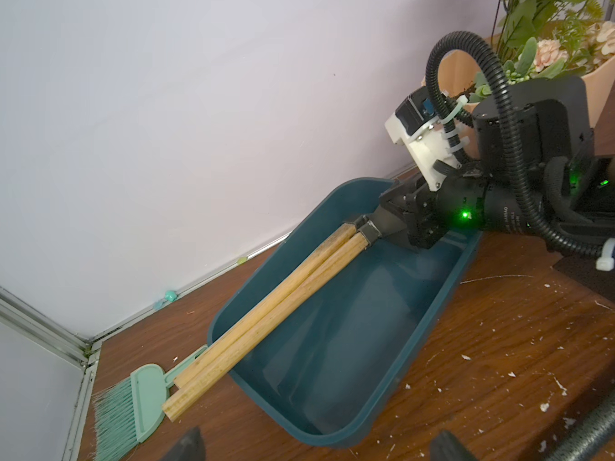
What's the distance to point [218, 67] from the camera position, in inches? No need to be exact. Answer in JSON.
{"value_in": 19}

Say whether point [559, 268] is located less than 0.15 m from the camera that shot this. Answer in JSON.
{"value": false}

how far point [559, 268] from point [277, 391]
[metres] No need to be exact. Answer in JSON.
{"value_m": 0.37}

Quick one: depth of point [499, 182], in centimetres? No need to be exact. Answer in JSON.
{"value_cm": 28}

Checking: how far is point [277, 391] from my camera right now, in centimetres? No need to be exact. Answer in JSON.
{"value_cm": 37}

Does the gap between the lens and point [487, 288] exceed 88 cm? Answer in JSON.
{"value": false}

